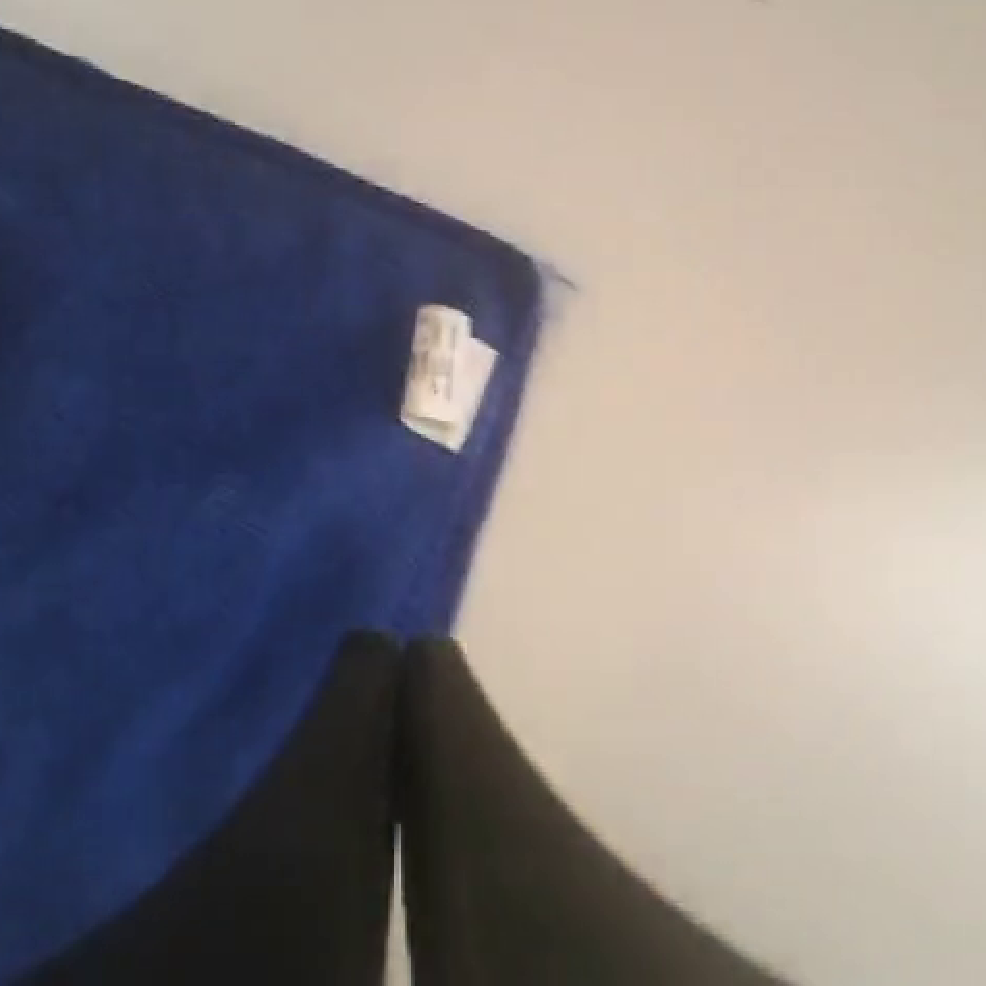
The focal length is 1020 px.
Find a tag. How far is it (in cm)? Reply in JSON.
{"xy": [445, 376], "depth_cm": 22.9}
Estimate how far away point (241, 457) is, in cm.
21.6
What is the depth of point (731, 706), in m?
0.23
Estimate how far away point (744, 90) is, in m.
0.27
